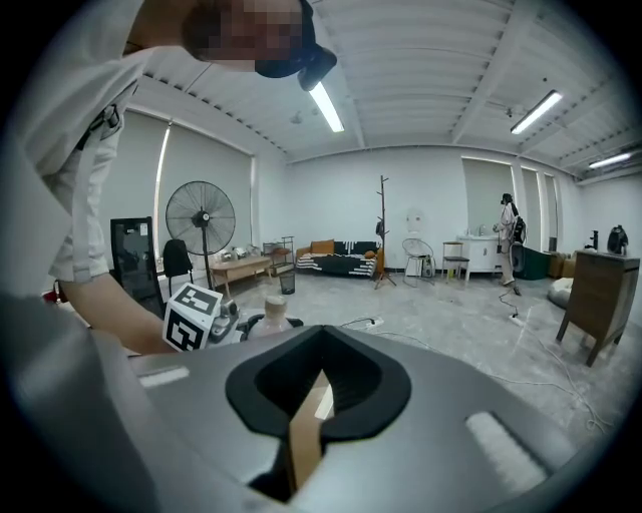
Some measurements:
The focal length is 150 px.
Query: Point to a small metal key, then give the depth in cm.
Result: no small metal key visible
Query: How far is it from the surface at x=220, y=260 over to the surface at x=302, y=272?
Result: about 173 centimeters
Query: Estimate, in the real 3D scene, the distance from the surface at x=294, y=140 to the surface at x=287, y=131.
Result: about 36 centimeters
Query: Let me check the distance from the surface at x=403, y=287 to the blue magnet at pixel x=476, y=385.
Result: blue magnet not found
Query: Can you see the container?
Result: yep
